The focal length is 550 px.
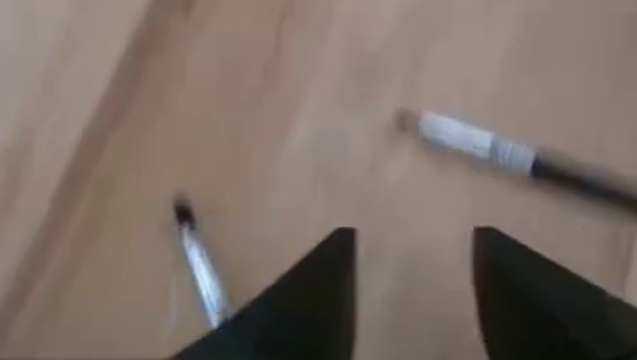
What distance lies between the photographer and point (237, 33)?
0.147 m

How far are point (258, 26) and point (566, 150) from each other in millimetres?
90

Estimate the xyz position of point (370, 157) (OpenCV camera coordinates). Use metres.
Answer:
(0.014, -0.006, 0.142)

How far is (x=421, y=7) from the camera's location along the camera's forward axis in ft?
0.501

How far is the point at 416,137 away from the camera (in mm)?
144

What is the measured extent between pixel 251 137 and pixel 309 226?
1.05 inches

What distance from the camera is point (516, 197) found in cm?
14.2

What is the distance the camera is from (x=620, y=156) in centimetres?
14.6

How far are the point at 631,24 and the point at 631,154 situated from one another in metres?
0.041

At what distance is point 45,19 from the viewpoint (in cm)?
14.5

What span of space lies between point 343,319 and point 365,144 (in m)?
0.066

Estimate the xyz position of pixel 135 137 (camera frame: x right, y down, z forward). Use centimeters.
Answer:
(-4.5, -1.1, 14.0)

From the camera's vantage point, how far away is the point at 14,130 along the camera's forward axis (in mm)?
138

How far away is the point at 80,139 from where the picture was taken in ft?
0.455

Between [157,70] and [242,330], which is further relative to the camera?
[157,70]

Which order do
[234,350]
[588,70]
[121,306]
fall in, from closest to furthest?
[234,350] → [121,306] → [588,70]

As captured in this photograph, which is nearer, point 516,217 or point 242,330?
point 242,330

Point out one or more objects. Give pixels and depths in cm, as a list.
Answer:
- silver ferrule [460, 135]: 14.5 cm
